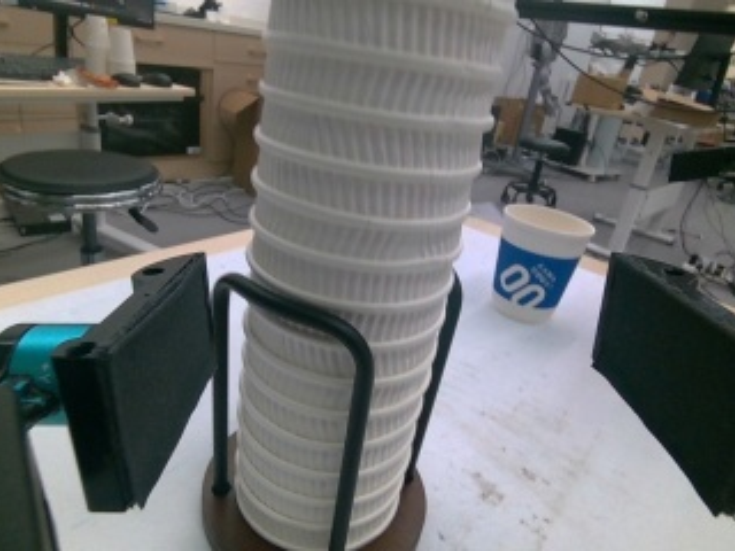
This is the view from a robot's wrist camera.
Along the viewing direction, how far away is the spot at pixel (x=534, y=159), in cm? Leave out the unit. 368
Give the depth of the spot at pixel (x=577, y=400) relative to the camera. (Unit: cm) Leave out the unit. 36
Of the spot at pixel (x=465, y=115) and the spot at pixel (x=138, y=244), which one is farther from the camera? spot at pixel (x=138, y=244)
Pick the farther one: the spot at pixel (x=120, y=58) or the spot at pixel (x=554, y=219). spot at pixel (x=120, y=58)
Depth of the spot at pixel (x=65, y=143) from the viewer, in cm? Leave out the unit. 170
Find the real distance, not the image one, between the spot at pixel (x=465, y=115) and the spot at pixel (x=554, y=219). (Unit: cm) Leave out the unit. 36
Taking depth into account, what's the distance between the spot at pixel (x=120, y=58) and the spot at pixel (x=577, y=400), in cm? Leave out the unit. 164
